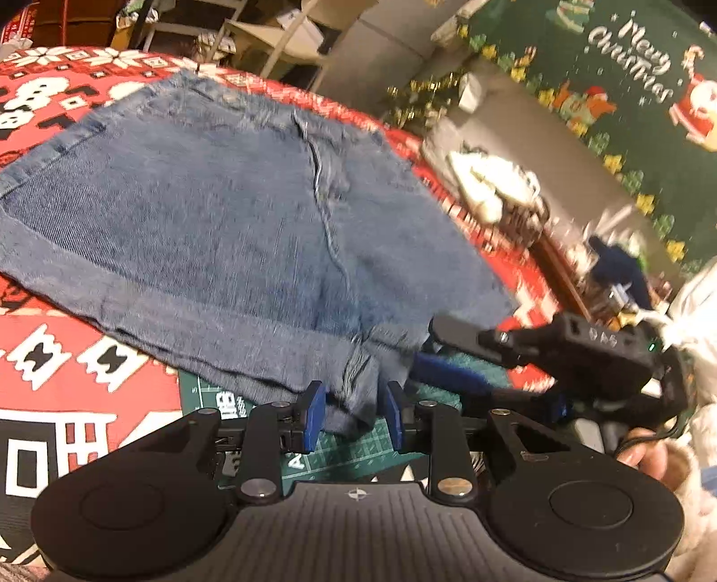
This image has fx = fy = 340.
The image puts point column 564, row 282 at a depth of 80.6cm.
The z-distance from the camera to point column 243, row 88 is 36.5cm.
From where the picture was taken, the shorts located at column 202, row 215 are about 20.1cm away.
The real-world distance between point column 433, row 171 and the shorts located at column 202, row 215 is approximately 44.5cm.
Point column 458, row 247 appears at a camera distance of 38.8cm.
The z-distance from the camera to point column 433, row 171 is 53.3cm.
The depth of point column 423, row 519 is 5.0cm.
